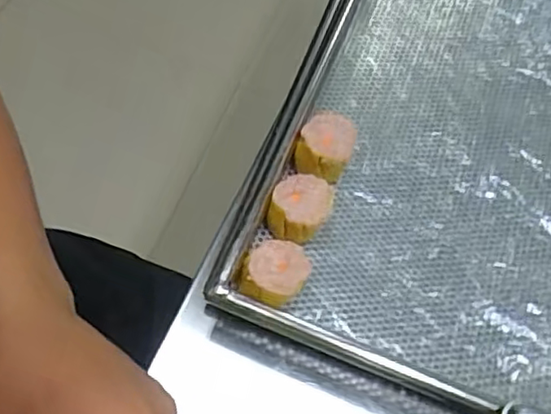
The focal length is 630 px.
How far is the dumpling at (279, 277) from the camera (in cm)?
37.8
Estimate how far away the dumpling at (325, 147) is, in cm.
41.9
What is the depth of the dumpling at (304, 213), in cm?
39.8
